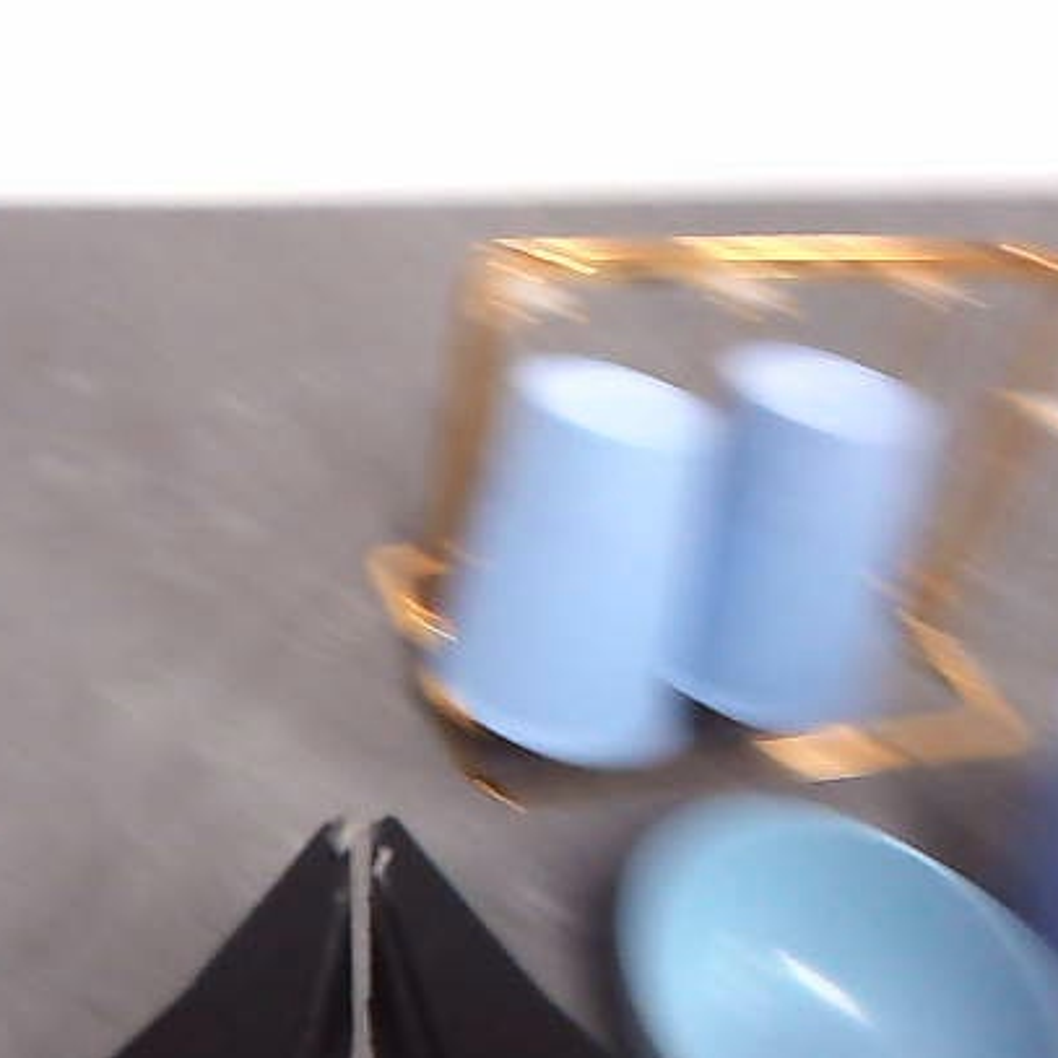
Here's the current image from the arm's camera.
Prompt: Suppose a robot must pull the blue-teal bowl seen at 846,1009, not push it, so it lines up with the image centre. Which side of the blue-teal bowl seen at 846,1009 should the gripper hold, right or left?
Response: left

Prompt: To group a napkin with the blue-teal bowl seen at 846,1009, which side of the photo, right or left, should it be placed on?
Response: right

